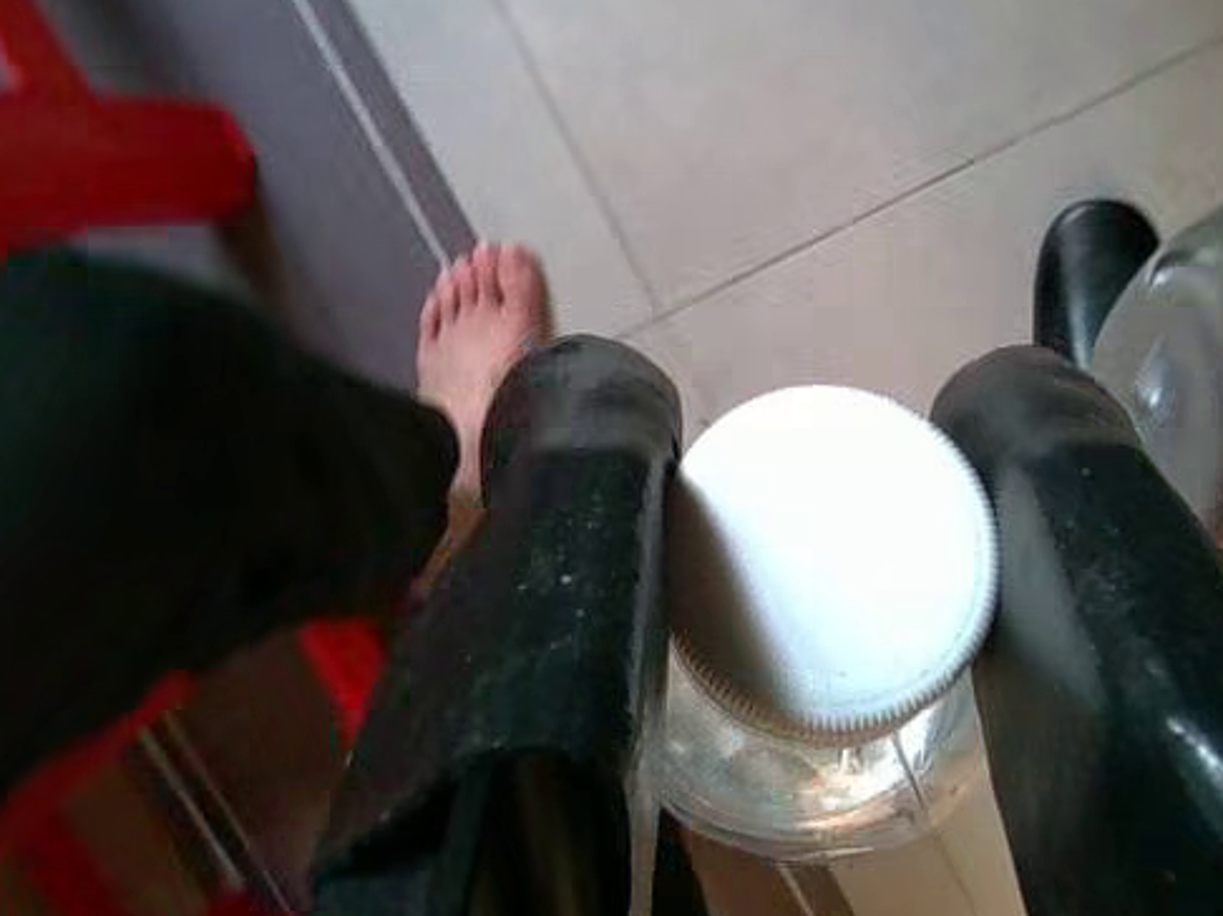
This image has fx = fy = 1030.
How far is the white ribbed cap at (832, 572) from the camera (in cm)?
7.9
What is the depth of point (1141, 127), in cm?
58.4
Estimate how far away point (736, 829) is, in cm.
9.9
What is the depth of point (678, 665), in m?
0.080
